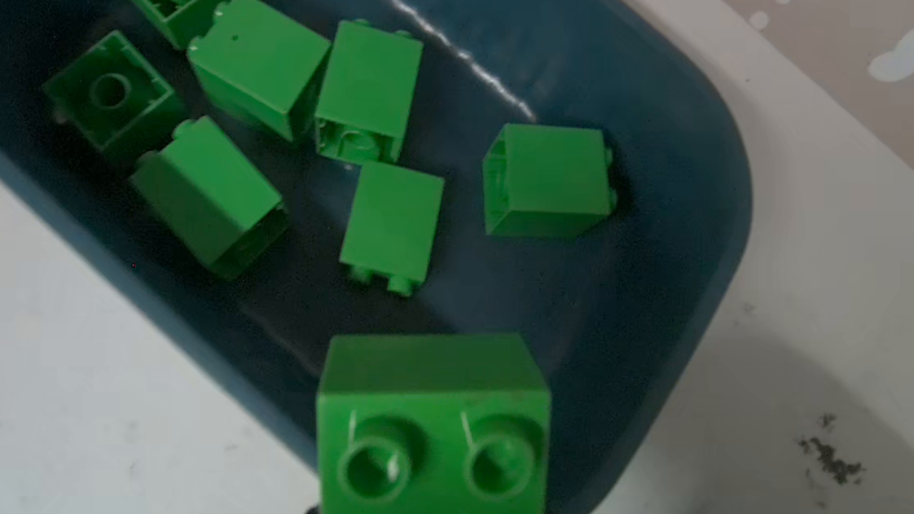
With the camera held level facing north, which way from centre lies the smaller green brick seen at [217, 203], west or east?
west

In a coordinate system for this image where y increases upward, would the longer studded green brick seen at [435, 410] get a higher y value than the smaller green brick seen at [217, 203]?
no

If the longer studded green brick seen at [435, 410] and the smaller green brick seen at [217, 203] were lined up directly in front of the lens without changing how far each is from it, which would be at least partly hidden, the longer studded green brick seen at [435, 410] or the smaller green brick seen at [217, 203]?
the smaller green brick

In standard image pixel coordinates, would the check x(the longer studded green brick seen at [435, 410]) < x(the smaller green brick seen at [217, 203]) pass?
no

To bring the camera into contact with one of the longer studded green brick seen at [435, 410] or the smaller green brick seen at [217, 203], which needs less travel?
the longer studded green brick

